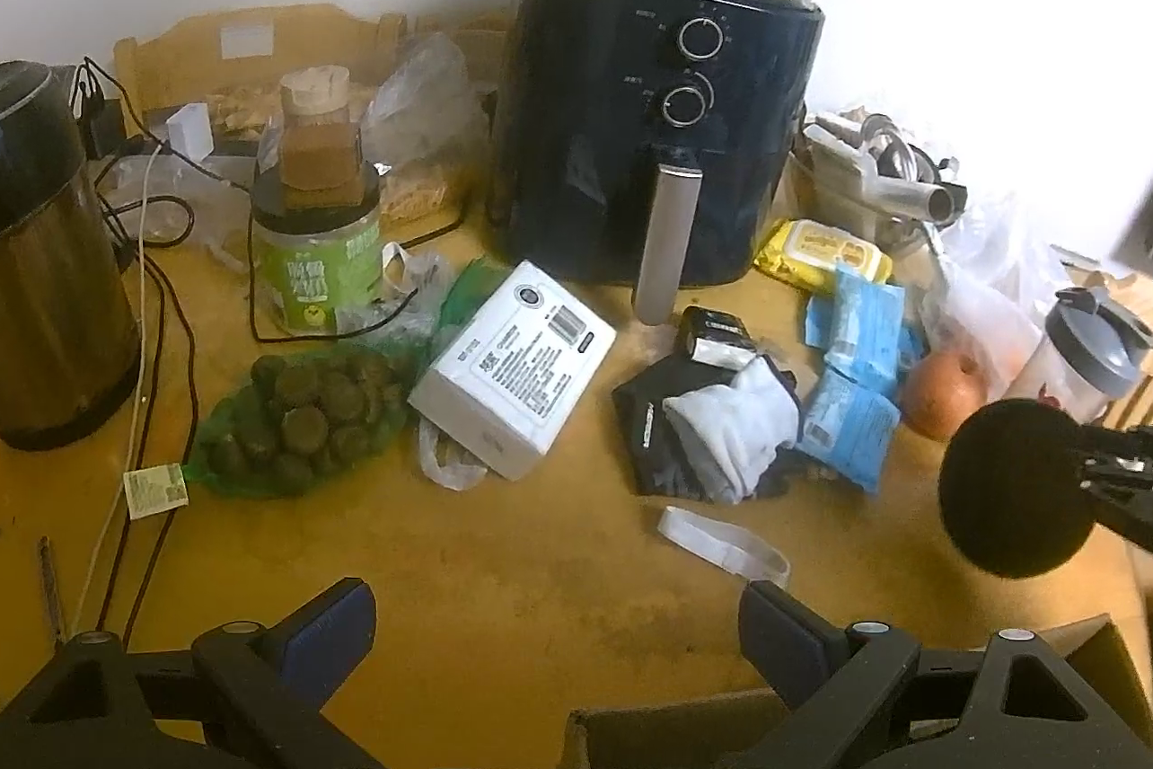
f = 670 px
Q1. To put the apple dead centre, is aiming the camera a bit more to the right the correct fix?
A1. yes

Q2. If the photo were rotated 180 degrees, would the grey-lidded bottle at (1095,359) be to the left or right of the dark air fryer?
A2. left

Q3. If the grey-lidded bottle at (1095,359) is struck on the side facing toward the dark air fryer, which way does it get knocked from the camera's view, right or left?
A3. right

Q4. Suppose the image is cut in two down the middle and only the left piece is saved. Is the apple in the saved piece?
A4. no

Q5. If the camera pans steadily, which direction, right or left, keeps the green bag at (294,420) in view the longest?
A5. left

